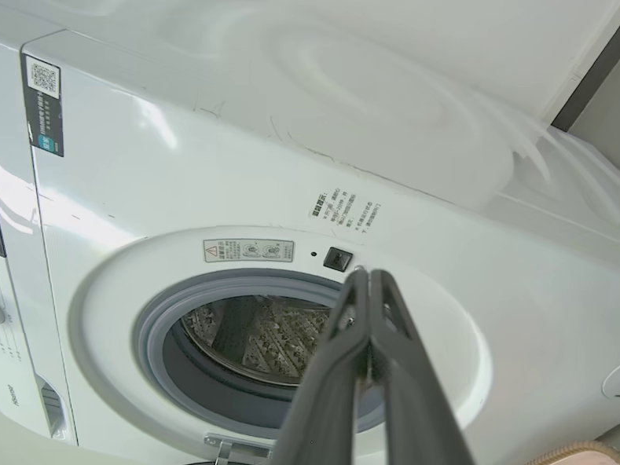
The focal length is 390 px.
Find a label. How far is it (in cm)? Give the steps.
Position in the image: (225, 249)
Edge pixels: (204, 250), (293, 250)
Apparent span = 293 − 204 = 89 px
Real span ≈ 7.9 cm
Distance = focal length × real span ÷ apparent span = 390 × 7.9 ÷ 89 = 34.6 cm
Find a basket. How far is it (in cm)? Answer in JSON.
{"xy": [581, 463], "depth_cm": 44.4}
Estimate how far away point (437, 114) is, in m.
0.48
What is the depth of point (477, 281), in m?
0.34
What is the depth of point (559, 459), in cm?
45.2
